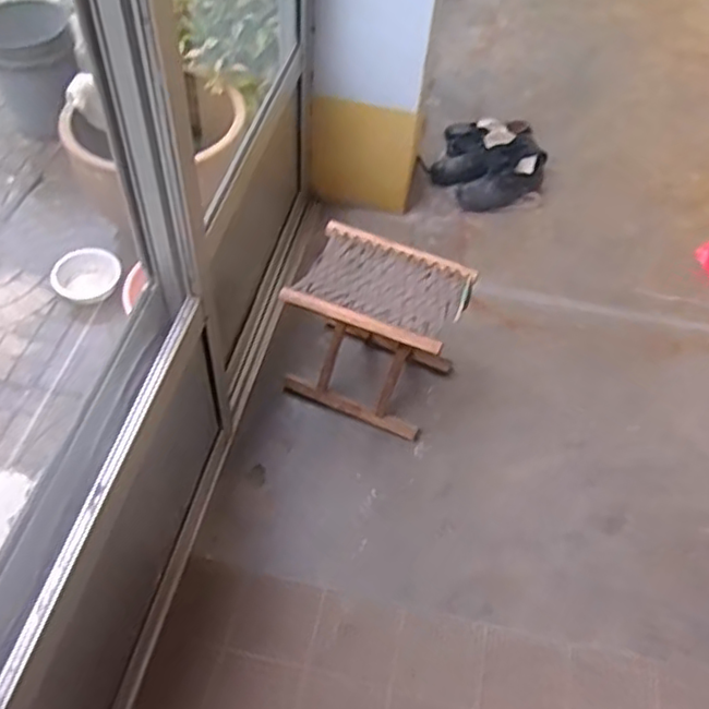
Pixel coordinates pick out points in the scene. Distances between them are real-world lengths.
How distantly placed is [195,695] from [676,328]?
1305 mm

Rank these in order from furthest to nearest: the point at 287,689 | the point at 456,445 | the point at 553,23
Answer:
the point at 553,23, the point at 456,445, the point at 287,689

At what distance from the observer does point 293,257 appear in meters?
1.768

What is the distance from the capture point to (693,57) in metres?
2.331

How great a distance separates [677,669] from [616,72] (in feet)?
6.019

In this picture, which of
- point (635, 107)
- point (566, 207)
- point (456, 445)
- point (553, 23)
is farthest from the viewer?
point (553, 23)

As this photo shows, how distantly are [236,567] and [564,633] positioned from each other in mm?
603

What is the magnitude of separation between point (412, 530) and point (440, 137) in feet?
3.876

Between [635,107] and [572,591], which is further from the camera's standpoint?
[635,107]

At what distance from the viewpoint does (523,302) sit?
172.1 cm

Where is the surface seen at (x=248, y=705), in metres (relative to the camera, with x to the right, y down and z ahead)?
(-0.178, 0.585, 1.176)

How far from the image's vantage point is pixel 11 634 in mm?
777

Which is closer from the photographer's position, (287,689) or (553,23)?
(287,689)

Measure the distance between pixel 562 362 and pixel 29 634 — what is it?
48.04 inches

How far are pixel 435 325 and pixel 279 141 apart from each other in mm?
569

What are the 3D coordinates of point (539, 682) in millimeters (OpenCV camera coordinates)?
(314, 557, 1197)

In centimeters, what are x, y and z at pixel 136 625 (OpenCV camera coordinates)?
(-35.3, 44.0, 114.2)

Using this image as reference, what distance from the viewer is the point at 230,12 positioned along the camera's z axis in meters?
2.012

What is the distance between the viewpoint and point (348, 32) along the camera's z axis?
1.504 m

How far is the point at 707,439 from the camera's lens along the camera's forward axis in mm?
1481

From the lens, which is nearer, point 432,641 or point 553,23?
point 432,641

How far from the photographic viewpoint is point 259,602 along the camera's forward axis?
4.160 feet

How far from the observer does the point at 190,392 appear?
4.148ft
